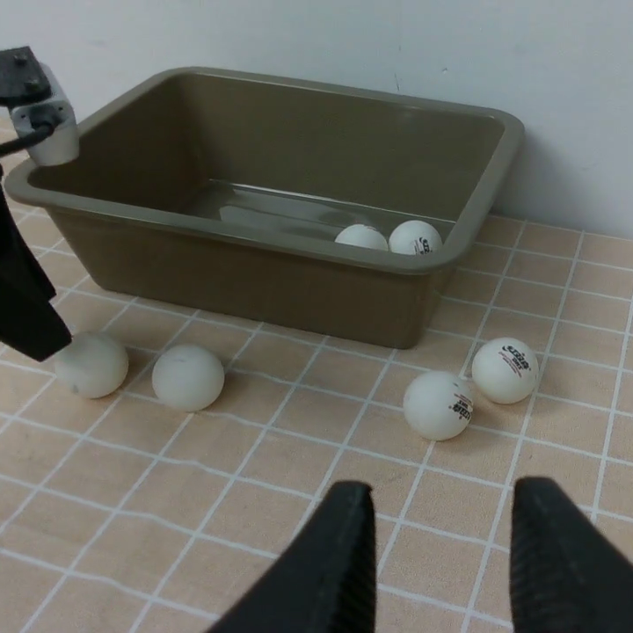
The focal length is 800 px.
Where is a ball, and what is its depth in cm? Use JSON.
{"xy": [189, 376], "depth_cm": 46.1}
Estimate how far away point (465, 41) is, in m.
0.599
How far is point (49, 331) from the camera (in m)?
0.421
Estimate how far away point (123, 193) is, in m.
0.618
